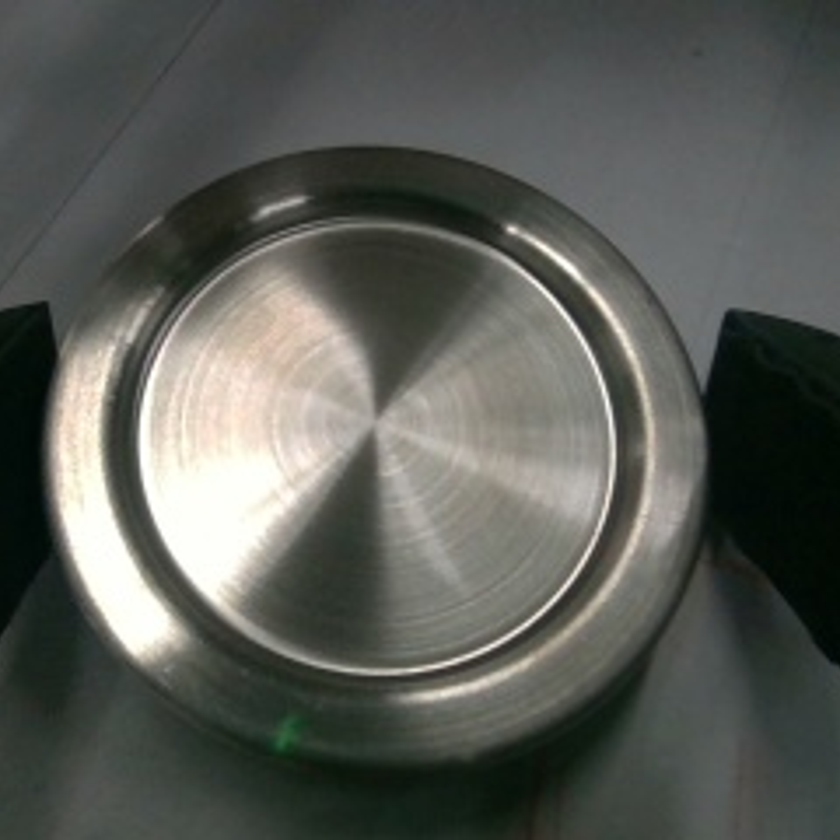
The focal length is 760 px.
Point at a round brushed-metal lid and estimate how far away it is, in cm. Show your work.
Location: (376, 418)
Opposite edges: (50, 458), (701, 458)
Size in the image = 701 - 50 = 651 px
Real size ≈ 6.2 cm
Depth = focal length * real size / size in the image = 760 * 6.2 / 651 = 7.2 cm
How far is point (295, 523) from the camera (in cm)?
7.2
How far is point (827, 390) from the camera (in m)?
0.068
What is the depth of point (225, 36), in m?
0.124
